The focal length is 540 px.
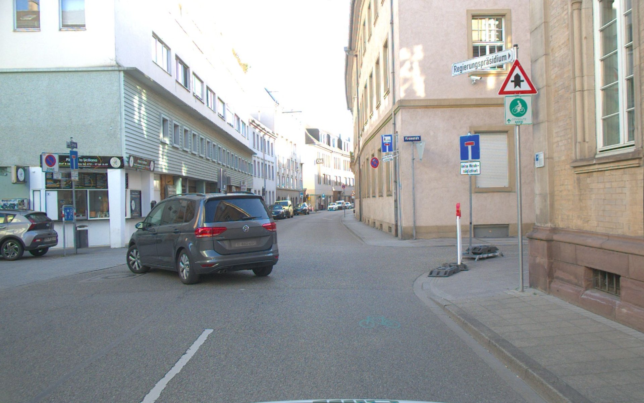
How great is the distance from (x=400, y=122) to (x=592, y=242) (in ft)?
46.7

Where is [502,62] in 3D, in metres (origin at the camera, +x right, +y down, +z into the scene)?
(2.70, -1.98, 8.34)

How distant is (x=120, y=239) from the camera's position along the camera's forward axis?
66.1 ft

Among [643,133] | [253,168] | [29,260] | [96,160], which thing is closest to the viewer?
[643,133]

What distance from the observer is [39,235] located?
1651 cm

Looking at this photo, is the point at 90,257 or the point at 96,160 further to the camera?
the point at 96,160

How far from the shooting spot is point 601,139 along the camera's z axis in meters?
7.08

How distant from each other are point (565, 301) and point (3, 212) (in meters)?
16.1

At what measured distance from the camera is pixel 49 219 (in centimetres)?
1727

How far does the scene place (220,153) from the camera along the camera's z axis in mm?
38665

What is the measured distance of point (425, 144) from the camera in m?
20.2

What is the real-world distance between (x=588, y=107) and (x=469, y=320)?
3111mm

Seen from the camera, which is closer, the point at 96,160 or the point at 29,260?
the point at 29,260

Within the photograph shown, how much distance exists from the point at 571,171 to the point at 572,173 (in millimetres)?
49

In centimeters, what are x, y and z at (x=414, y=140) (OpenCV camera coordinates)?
(323, -204, 2004)

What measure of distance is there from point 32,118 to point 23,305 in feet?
45.4

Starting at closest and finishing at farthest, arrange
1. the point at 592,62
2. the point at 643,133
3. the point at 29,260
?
the point at 643,133 < the point at 592,62 < the point at 29,260

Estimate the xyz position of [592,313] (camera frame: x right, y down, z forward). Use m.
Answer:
(3.14, 1.30, 6.43)

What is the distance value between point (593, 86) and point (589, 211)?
5.10 feet

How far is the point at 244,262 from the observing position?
9506 millimetres

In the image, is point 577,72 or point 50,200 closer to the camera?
point 577,72

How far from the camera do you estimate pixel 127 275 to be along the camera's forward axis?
11.7 metres

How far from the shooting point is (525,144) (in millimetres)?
20324
